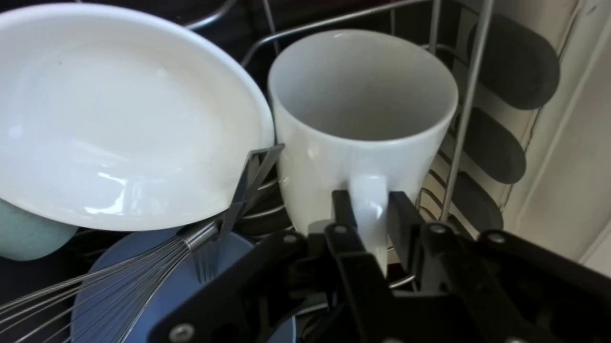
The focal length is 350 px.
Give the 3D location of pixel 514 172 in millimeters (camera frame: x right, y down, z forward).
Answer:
(123, 0, 207)

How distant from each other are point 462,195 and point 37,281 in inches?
12.56

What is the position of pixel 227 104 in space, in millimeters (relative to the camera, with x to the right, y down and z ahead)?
(-38, -34, 170)

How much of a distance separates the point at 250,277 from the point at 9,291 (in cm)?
22.3

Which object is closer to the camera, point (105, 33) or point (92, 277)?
point (105, 33)

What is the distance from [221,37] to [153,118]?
6.6 cm

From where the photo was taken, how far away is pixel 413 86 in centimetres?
19.5

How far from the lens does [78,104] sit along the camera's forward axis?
16.3 cm

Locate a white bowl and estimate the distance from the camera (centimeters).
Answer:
[119,119], 17.7 centimeters

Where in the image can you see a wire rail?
(463, 119)

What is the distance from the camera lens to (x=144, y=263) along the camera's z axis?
24.6cm

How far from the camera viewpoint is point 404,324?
76mm

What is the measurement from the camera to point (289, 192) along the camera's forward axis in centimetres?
19.9

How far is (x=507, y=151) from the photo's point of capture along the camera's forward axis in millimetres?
206

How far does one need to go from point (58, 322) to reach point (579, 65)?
1.258 feet

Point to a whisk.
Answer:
(143, 271)

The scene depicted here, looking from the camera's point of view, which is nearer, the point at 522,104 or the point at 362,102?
the point at 522,104

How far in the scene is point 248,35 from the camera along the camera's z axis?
0.211 metres

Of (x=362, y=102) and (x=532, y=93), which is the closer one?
(x=532, y=93)

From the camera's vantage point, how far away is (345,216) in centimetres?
14.1

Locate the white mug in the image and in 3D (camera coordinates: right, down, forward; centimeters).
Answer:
(310, 166), at (0.2, -0.3, 16.8)
